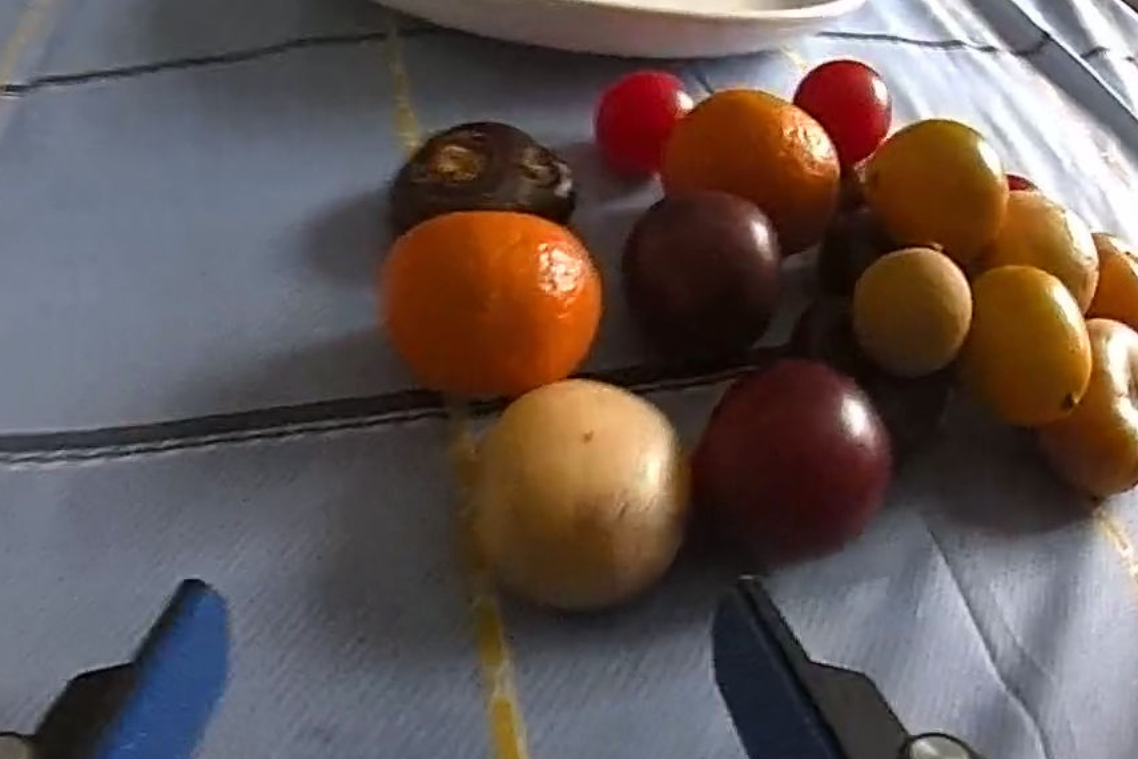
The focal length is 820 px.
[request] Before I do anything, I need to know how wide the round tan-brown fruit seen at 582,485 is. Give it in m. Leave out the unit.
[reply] 0.04
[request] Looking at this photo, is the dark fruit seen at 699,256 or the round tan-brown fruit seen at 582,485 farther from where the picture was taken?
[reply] dark fruit
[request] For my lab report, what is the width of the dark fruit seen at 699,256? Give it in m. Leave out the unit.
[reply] 0.04
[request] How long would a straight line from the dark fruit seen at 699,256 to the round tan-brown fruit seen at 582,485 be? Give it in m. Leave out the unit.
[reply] 0.07
